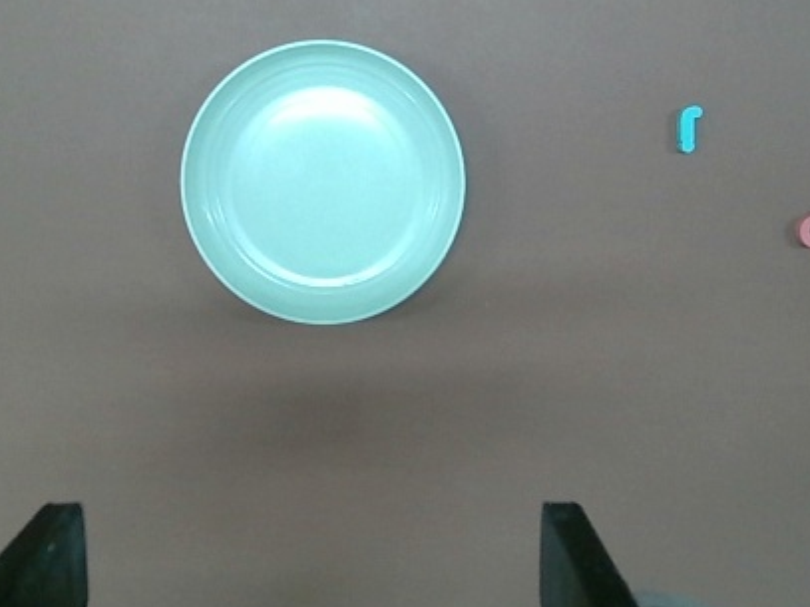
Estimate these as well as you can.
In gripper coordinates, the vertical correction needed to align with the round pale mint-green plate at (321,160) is 3.0 in up.
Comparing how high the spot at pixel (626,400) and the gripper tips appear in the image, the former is higher.
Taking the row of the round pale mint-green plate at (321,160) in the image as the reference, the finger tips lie below it.
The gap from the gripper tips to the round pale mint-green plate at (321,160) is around 15.8 in.
